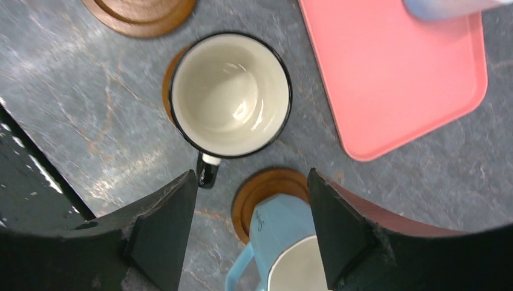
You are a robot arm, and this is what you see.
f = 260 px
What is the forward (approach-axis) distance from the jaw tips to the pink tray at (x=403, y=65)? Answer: About 20.1 centimetres
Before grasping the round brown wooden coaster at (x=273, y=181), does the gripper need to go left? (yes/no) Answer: No
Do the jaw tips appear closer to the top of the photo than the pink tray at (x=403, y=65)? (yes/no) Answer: No
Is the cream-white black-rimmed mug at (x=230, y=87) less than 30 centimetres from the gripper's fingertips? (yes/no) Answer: Yes
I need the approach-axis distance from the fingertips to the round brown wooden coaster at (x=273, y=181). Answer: About 8.0 centimetres
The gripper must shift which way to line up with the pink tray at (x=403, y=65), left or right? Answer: Right
